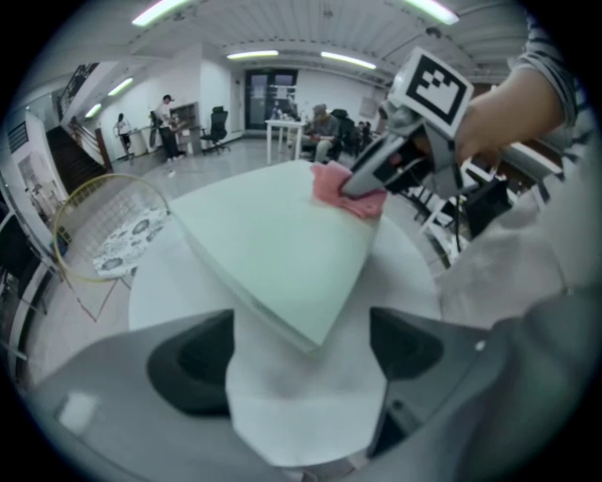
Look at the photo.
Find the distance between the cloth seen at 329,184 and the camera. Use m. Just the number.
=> 0.173
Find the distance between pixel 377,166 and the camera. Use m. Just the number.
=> 0.129
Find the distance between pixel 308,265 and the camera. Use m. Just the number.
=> 0.110
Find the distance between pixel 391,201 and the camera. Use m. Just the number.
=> 1.928
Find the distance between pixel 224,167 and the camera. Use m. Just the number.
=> 2.123
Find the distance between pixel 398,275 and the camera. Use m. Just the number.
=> 0.192
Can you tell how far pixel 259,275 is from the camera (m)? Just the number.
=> 0.099
